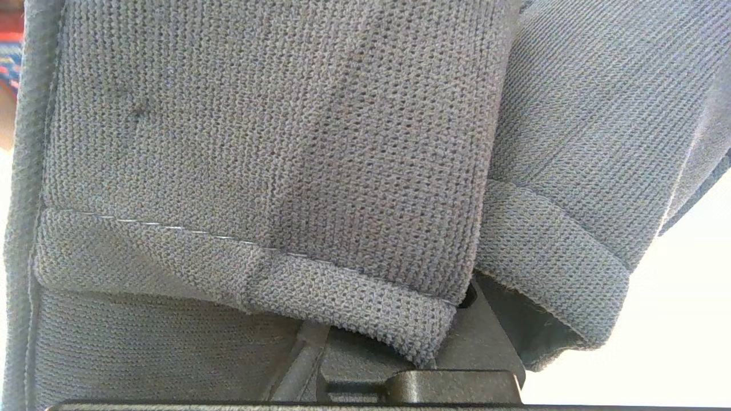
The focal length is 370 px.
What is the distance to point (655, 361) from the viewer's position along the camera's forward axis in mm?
679

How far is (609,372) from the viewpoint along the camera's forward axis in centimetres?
66.9
